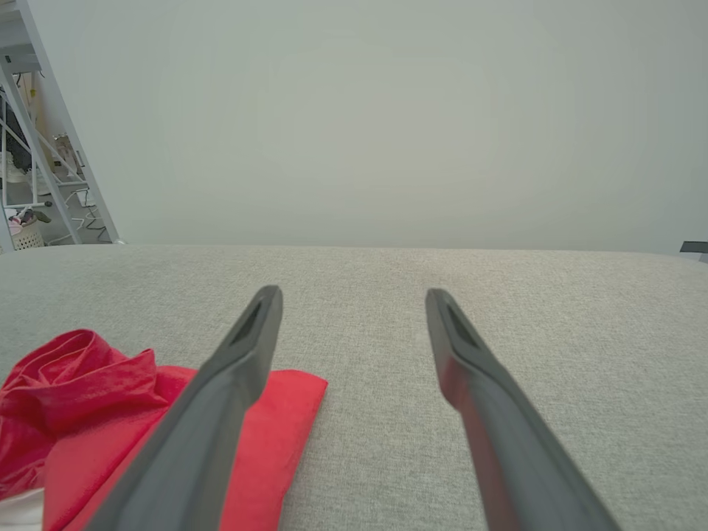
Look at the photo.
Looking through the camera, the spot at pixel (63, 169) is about 261.5 cm away.
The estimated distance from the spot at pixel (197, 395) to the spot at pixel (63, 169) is 343.2 cm.
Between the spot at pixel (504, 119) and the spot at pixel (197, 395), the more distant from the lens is the spot at pixel (504, 119).
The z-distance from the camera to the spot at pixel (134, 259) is 47.6 cm.
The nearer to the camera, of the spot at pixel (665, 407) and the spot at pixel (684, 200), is the spot at pixel (665, 407).
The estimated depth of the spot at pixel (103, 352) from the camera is 22.9 cm.
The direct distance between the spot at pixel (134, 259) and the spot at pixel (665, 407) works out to 56.4 cm.
